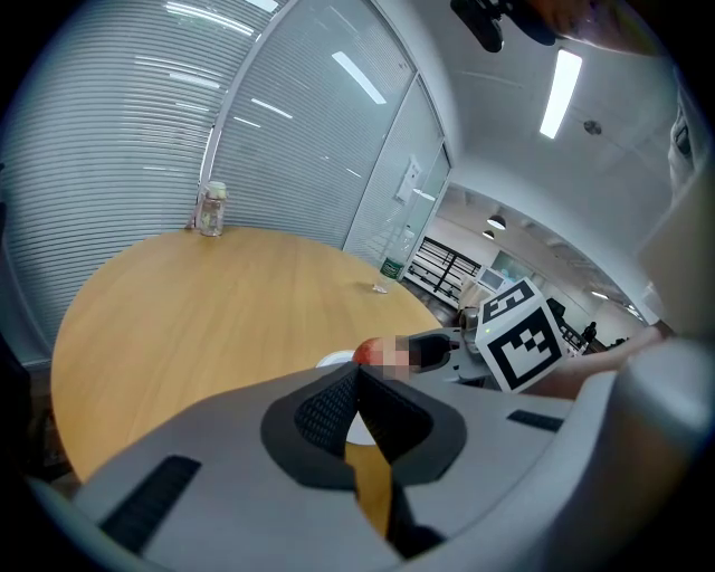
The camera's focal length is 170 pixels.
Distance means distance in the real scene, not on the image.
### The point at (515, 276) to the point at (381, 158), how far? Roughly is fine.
That's roughly 523 centimetres.

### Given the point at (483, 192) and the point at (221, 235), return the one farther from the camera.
The point at (483, 192), I'd say.

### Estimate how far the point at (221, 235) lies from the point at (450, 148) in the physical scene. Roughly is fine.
301 centimetres

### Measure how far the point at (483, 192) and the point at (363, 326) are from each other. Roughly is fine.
The distance is about 332 centimetres.

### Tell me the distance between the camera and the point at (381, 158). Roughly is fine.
Depth: 119 centimetres.

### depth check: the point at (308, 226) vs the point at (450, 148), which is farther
The point at (450, 148) lies farther out.

